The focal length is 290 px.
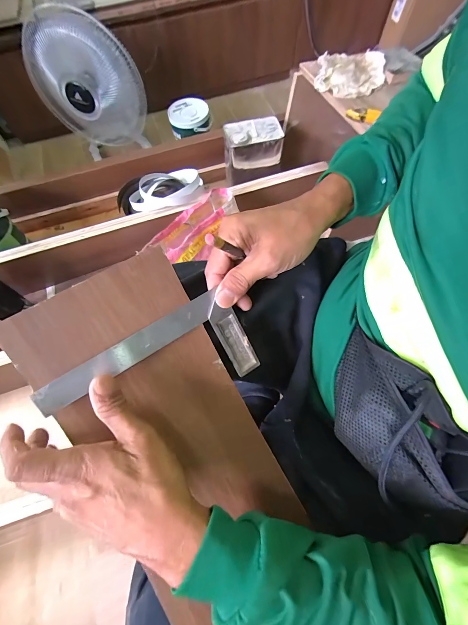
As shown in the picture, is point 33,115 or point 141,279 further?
point 33,115

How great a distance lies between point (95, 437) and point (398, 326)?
30.3cm

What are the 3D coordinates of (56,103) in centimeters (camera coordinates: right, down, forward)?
(-69.3, -80.2, 112.0)

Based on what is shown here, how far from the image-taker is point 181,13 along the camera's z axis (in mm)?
1214

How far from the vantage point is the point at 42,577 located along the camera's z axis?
551mm

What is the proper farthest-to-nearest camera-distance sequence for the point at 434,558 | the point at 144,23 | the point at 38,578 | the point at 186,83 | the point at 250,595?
the point at 186,83, the point at 144,23, the point at 38,578, the point at 434,558, the point at 250,595

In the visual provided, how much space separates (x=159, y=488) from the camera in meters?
0.220

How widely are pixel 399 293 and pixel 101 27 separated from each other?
1.219m

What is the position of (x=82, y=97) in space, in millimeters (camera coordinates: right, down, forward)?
(-530, -741, 1008)

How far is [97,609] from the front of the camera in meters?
0.409

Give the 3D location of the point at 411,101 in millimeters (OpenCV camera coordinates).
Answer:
(191, -226, 324)

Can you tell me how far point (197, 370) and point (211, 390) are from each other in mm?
27

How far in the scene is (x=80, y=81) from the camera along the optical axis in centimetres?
98.2

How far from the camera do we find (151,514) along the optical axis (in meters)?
0.213

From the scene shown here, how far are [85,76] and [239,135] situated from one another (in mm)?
674

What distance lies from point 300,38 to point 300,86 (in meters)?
1.008

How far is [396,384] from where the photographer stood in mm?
283

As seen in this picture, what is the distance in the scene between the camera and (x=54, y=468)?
0.699 feet

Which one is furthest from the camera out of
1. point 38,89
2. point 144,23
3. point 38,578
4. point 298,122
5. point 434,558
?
point 144,23

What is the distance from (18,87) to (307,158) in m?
1.200

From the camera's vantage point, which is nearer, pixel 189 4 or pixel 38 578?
pixel 38 578

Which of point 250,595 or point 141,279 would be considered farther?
point 141,279

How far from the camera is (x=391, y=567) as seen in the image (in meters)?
0.238
